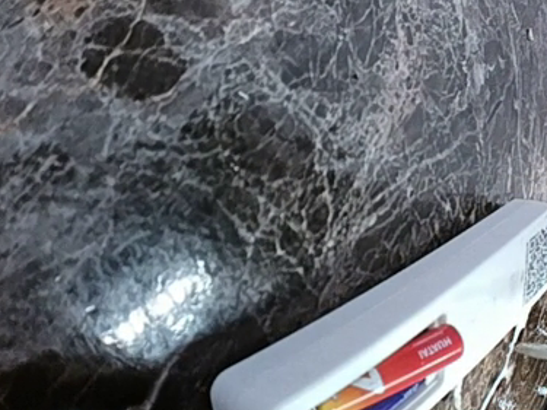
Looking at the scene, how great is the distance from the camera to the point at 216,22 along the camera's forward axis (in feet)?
0.31

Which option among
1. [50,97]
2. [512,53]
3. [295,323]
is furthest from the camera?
[512,53]

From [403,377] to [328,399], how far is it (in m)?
0.02

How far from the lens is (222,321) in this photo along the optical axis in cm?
10.3

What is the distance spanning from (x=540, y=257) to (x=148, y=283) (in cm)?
14.2

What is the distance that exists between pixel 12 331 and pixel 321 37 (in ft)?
0.30

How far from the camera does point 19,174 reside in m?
0.07

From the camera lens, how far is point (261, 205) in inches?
4.19

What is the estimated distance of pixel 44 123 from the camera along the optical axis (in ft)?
0.24

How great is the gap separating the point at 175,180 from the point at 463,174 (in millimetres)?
112

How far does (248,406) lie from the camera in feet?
0.30

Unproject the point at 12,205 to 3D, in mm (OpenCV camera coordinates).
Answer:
(-41, 0, 72)

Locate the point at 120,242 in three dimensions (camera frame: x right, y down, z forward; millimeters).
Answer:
(-27, 7, 86)

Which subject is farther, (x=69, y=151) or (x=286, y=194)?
(x=286, y=194)

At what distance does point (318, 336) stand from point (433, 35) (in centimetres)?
9.9

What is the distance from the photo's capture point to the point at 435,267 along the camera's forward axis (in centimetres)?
13.4

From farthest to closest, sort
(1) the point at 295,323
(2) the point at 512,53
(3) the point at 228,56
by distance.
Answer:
(2) the point at 512,53, (1) the point at 295,323, (3) the point at 228,56

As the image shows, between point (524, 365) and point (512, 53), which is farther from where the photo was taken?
point (524, 365)

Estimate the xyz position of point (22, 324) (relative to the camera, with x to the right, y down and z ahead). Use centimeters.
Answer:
(-4.2, 2.0, 7.5)

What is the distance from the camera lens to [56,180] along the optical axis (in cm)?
7.7

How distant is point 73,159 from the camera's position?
7.8 centimetres

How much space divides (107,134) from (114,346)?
0.126ft

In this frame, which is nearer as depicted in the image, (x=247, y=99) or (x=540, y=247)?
(x=247, y=99)
